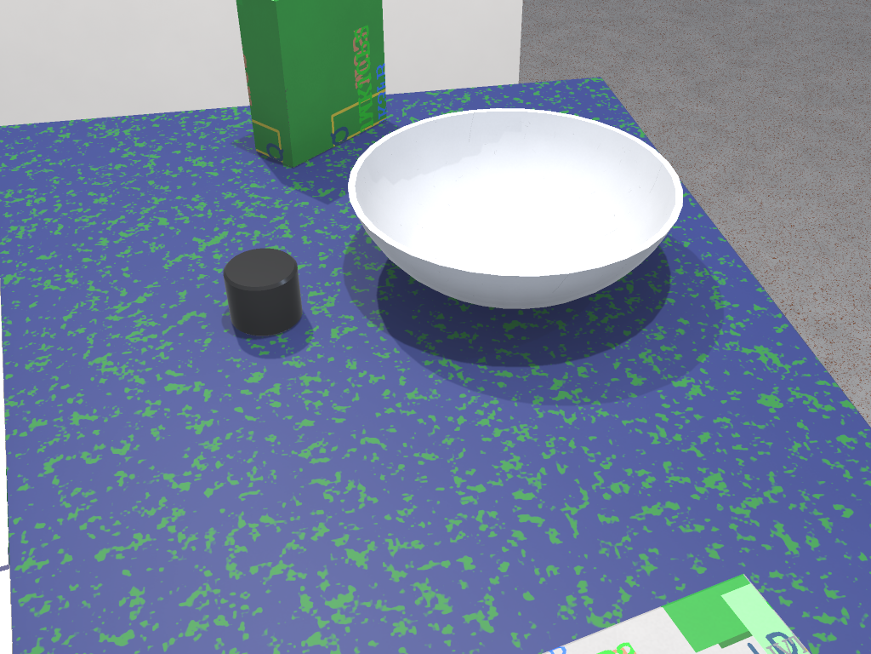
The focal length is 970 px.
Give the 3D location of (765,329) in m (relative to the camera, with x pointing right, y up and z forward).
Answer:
(0.137, -0.001, 0.403)

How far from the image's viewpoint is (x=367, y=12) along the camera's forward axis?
510mm

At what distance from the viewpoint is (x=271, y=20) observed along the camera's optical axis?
46.7 cm

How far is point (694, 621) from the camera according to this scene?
0.214 m

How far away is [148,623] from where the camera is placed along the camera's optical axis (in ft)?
0.957

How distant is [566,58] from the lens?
228.0 cm

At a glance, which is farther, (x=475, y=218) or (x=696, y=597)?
(x=475, y=218)

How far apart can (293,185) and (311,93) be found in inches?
1.92

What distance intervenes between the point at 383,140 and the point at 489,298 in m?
0.111

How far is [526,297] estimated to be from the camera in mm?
376

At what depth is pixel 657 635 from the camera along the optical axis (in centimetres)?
21.2

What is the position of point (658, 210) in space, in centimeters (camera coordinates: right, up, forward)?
(9.7, 5.0, 42.0)

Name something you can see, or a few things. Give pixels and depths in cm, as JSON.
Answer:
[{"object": "cylinder", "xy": [263, 291], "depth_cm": 38.6}]

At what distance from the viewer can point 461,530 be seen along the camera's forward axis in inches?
12.59

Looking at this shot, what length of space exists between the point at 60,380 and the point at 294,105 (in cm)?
19.2

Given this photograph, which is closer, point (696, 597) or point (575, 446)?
point (696, 597)

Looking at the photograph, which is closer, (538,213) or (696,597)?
(696,597)

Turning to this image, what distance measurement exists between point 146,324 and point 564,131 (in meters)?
0.215
